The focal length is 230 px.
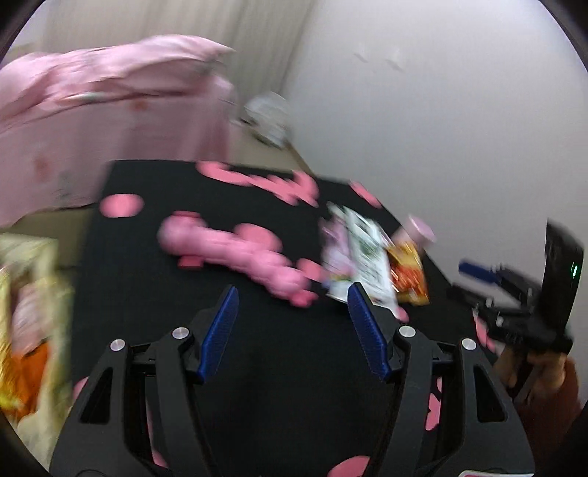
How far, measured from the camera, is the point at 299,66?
1623mm

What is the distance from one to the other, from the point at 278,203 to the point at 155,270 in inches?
7.61

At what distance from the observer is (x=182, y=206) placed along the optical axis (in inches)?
9.36

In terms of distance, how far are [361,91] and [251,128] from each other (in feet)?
4.14

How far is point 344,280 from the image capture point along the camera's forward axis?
212 millimetres

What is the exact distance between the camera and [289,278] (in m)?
0.19

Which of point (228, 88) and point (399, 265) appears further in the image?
point (228, 88)

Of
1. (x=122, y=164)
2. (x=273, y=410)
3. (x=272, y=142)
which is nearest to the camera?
(x=273, y=410)

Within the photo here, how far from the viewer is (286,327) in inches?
6.96

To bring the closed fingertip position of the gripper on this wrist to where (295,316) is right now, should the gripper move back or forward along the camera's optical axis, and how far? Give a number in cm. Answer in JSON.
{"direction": "forward", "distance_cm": 5.8}

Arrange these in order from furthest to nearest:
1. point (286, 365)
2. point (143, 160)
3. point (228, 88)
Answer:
point (228, 88)
point (143, 160)
point (286, 365)

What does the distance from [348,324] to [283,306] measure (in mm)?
67

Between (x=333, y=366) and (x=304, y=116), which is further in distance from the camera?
(x=304, y=116)

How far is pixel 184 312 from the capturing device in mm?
152

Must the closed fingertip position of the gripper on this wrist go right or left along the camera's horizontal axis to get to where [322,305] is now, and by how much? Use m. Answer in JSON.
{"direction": "right", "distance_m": 0.030}

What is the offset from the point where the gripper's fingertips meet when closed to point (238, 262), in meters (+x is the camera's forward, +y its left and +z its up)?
(0.064, 0.047, 0.010)

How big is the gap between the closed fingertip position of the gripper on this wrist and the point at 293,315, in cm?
6.8

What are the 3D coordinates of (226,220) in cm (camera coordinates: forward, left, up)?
(24.9, 7.3, 1.6)

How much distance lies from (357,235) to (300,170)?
4.523 feet

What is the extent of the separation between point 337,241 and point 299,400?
17.5cm

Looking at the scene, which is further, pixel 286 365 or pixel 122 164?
pixel 122 164

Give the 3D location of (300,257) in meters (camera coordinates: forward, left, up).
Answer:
(0.250, -0.009, -0.026)

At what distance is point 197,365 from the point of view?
0.198ft

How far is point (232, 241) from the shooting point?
19.4cm

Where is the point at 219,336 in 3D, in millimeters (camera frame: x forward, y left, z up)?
(82, 29, -42)

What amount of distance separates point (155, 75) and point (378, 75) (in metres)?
1.04

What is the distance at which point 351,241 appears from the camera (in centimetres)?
24.8
